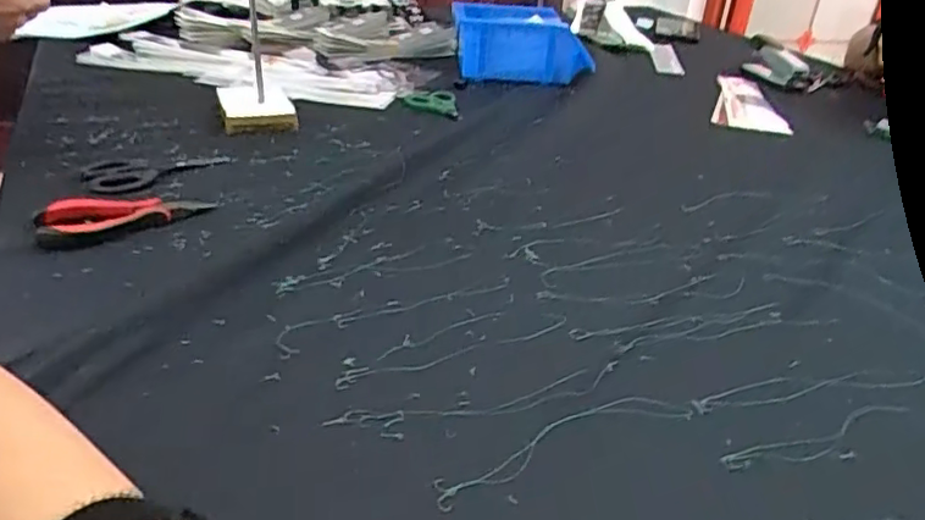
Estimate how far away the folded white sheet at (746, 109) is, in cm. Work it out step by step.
Edge pixels: (710, 119), (793, 133)
Real span ≈ 11.1 cm
Span in the image = √((793 − 710)² + (133 − 119)²) = 84 px
Focal length ≈ 690 px
Depth = focal length × real span ÷ span in the image = 690 × 11.1 ÷ 84 = 91.2 cm
